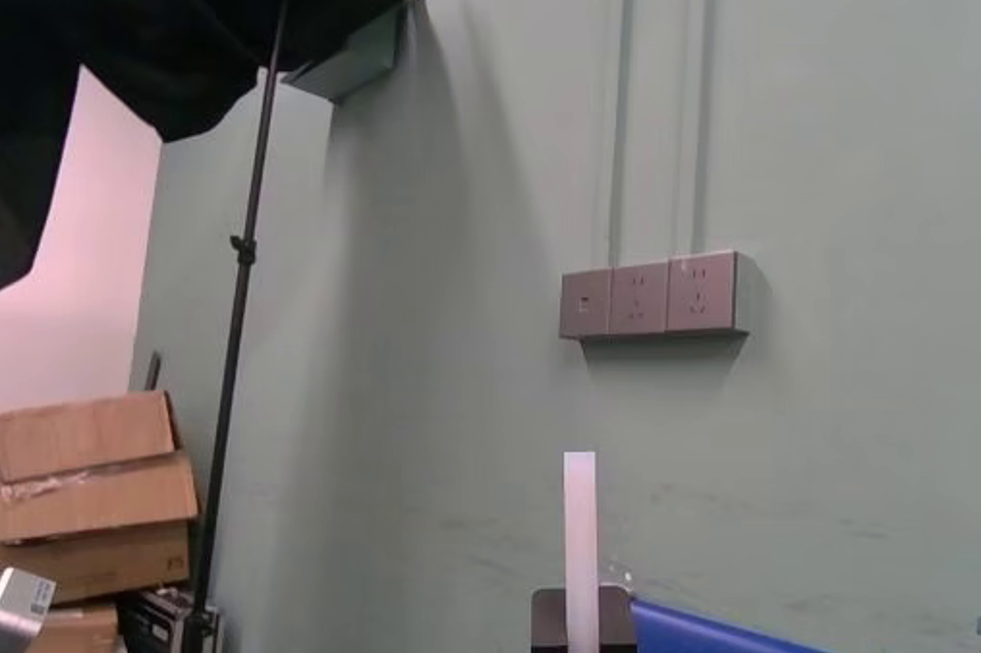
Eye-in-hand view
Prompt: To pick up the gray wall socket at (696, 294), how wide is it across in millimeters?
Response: 85

